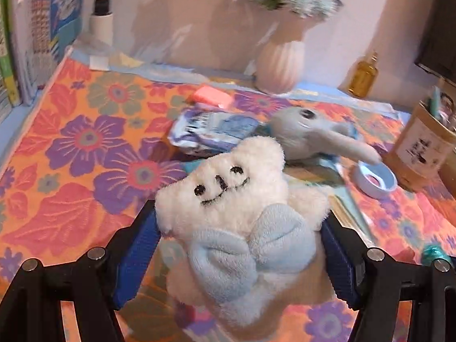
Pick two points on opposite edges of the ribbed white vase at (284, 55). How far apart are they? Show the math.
Physical size ≈ 8.2 cm
Edges: (264, 45), (304, 65)
Size in pixels = √((304 − 264)² + (65 − 45)²) = 45 px
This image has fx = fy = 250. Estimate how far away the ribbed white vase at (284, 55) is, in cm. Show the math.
Distance from the camera = focal length × physical size ÷ size in pixels = 250 × 8.2 ÷ 45 = 45.6 cm
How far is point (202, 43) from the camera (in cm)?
49.6
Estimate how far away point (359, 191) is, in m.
0.303
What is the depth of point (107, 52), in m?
0.392
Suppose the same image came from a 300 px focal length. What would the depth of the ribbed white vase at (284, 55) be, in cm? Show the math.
Distance from the camera = focal length × physical size ÷ size in pixels = 300 × 8.2 ÷ 45 = 54.7 cm
